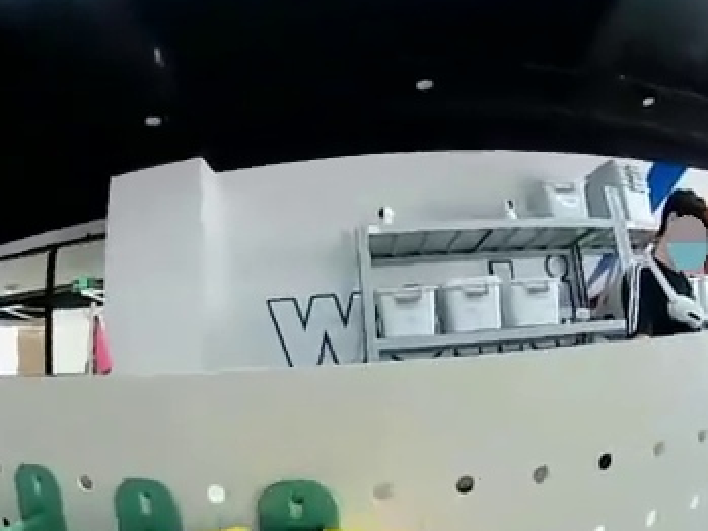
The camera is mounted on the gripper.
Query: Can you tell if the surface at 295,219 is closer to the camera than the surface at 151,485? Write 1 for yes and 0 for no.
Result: 0
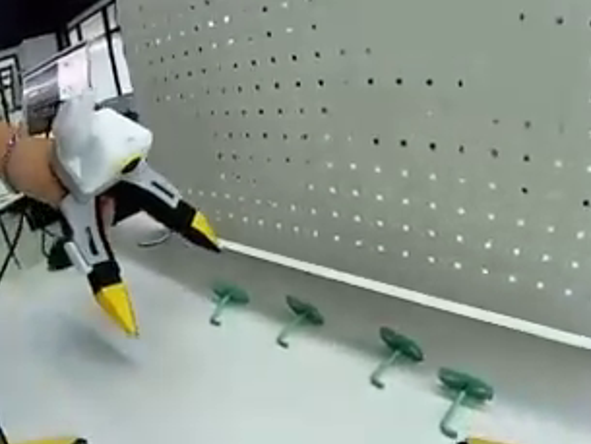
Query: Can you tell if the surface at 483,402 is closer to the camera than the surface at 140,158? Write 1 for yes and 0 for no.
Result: 1
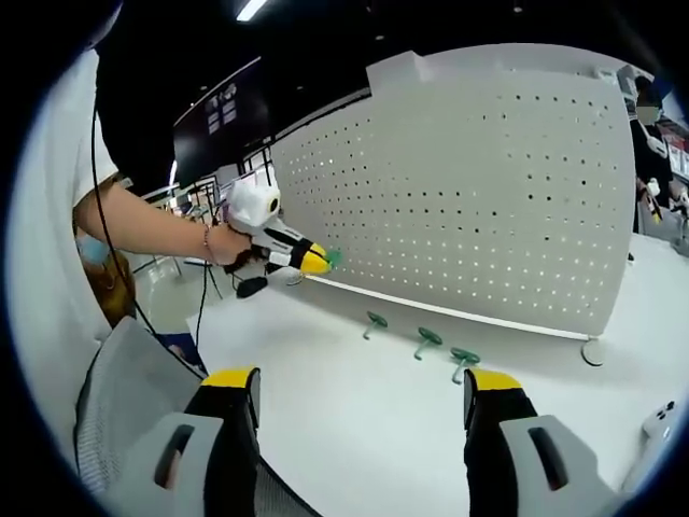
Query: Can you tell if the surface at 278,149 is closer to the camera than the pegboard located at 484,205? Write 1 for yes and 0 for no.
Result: 0
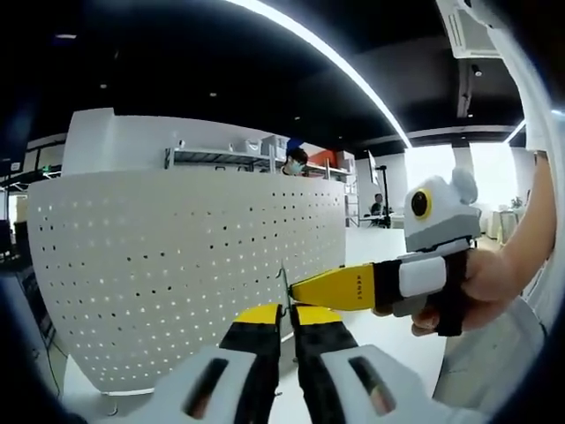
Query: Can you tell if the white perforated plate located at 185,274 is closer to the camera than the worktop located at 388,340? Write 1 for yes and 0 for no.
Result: 1
